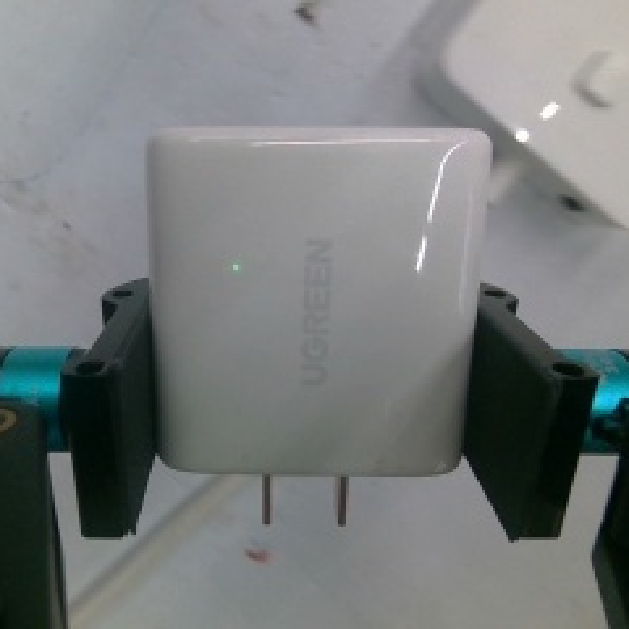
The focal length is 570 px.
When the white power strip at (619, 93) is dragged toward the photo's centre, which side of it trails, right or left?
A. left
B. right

B

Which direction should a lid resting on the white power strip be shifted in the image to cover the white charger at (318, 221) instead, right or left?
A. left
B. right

A

